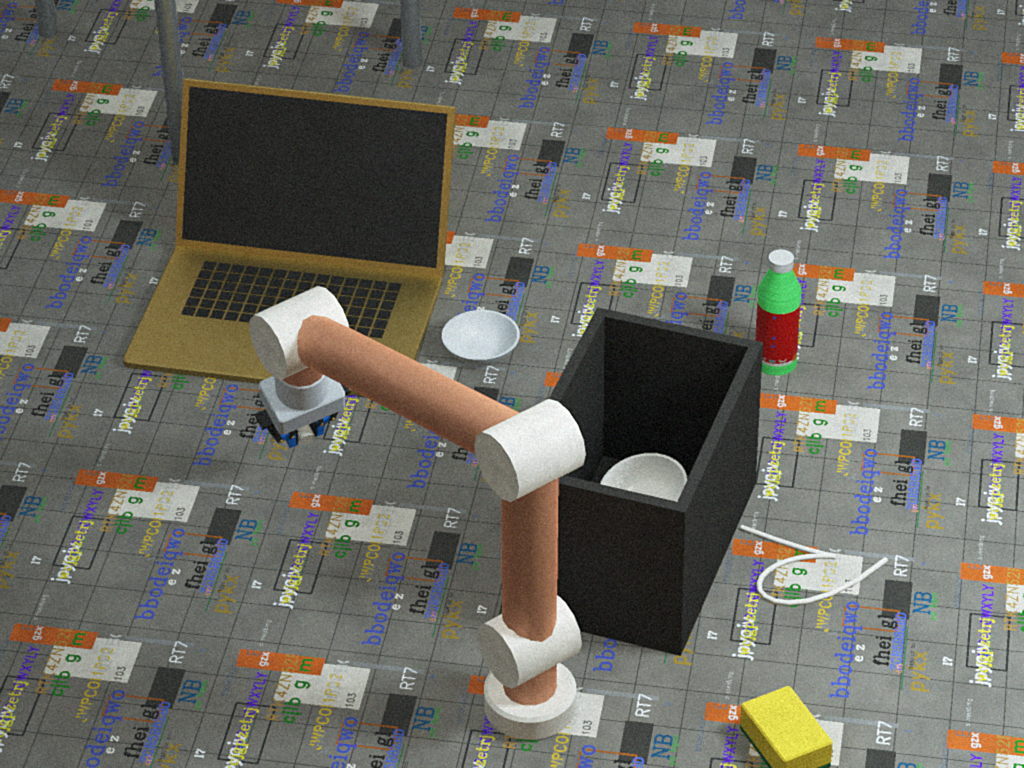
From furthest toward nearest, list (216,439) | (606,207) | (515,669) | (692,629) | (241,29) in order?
(241,29), (606,207), (216,439), (692,629), (515,669)

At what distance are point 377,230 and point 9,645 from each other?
792 mm

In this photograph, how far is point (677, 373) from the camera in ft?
11.217

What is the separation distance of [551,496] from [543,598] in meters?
0.142

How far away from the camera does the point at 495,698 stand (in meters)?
3.200

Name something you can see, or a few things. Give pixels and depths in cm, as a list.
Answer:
- laptop [298,222]: 381.7 cm

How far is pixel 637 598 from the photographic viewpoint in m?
3.258

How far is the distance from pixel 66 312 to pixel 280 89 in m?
0.396

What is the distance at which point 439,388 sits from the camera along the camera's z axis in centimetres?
305.2

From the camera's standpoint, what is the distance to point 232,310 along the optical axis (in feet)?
12.304

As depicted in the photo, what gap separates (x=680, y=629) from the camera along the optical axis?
326.5 cm

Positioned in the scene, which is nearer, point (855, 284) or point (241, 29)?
point (855, 284)

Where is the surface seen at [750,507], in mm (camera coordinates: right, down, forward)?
(282, 146, 3475)

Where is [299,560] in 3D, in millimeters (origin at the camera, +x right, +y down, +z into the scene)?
(-247, 205, 3419)

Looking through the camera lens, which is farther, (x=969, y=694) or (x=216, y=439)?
(x=216, y=439)

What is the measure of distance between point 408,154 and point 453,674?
79.3cm

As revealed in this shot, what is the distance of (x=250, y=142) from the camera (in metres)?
3.804

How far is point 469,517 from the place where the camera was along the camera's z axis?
3470 mm
